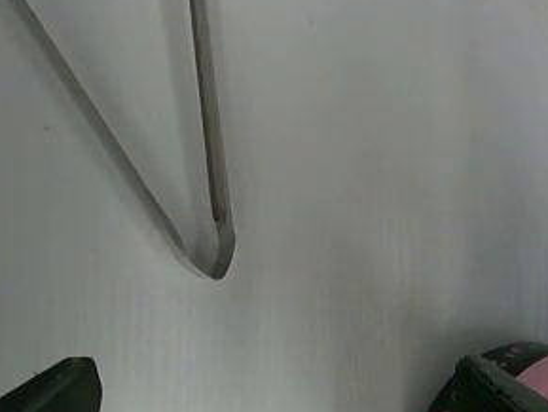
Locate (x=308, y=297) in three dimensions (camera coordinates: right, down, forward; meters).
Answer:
(0.015, 0.041, 0.333)

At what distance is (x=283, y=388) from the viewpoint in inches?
12.85

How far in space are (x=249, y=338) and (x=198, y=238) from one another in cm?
5.0

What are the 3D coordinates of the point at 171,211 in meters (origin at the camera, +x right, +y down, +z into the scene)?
(-0.044, 0.003, 0.319)

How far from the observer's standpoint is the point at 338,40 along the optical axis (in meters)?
0.346

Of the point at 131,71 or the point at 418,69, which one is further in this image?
the point at 418,69

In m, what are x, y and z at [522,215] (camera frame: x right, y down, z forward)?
(0.122, 0.005, 0.366)

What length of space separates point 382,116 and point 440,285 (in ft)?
0.275

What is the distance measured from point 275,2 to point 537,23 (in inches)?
5.27

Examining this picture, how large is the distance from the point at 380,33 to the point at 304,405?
174mm

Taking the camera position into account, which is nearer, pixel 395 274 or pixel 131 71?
pixel 131 71

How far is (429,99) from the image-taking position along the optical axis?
0.356 m

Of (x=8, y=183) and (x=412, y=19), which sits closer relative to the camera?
(x=8, y=183)

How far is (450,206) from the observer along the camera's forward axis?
1.165ft

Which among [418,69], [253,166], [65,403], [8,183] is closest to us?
[65,403]

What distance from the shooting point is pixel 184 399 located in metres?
0.314

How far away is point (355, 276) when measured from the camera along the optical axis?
1.115ft

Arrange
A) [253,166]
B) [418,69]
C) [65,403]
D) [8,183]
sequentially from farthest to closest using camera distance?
[418,69] > [253,166] > [8,183] > [65,403]

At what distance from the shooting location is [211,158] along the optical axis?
325 millimetres

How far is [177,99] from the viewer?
324mm

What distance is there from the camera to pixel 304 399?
32.9 cm

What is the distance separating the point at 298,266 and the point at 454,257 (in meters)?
0.078

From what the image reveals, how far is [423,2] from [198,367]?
19.9cm
